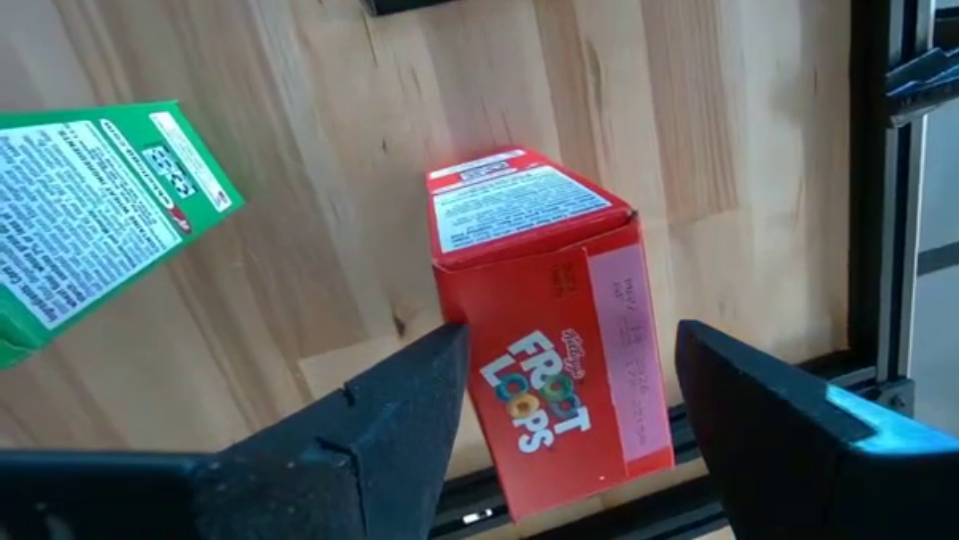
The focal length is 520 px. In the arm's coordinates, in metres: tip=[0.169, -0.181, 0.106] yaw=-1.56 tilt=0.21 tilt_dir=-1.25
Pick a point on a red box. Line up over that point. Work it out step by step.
Red box: at (537, 253)
Where the gripper would land: (567, 342)
Error right in the image ≈ -0.007 m
Error up in the image ≈ 0.021 m
Image right, in the arm's axes = (cos(yaw), sin(yaw)) = (cos(-1.56), sin(-1.56)) = (0.011, -1.000)
Image up, in the arm's axes = (-sin(yaw), cos(yaw)) = (1.000, 0.011)
Move = error right · image right + error up · image up = -0.007 · (0.011, -1.000) + 0.021 · (1.000, 0.011) = (0.021, 0.007) m
New position = tip + move = (0.169, -0.181) + (0.021, 0.007) = (0.190, -0.174) m
Length of the move = √(0.021² + 0.007²) = 0.022 m
Lined up before moving (within 0.02 m)? 0.022 ≥ 0.02, so no
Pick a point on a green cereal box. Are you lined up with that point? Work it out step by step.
Green cereal box: at (118, 189)
Where the gripper would land: (567, 342)
Error right in the image ≈ -0.106 m
Error up in the image ≈ 0.027 m
Image right, in the arm's axes = (cos(yaw), sin(yaw)) = (cos(-1.56), sin(-1.56)) = (0.011, -1.000)
Image up, in the arm's axes = (-sin(yaw), cos(yaw)) = (1.000, 0.011)
Move = error right · image right + error up · image up = -0.106 · (0.011, -1.000) + 0.027 · (1.000, 0.011) = (0.026, 0.106) m
New position = tip + move = (0.169, -0.181) + (0.026, 0.106) = (0.195, -0.075) m
Length of the move = √(0.026² + 0.106²) = 0.109 m
Lined up (within 0.02 m)? 0.109 ≥ 0.02, so no
